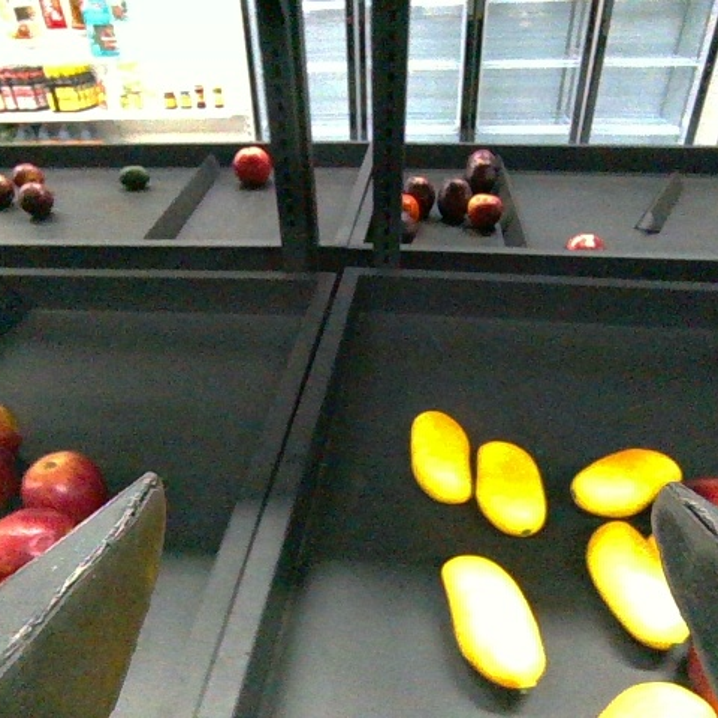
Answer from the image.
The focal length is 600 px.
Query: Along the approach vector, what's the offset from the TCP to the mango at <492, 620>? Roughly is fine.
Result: roughly 23 cm
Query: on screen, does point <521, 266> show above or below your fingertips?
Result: above
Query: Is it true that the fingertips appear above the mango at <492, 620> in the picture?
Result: yes
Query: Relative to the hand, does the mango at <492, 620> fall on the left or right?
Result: right
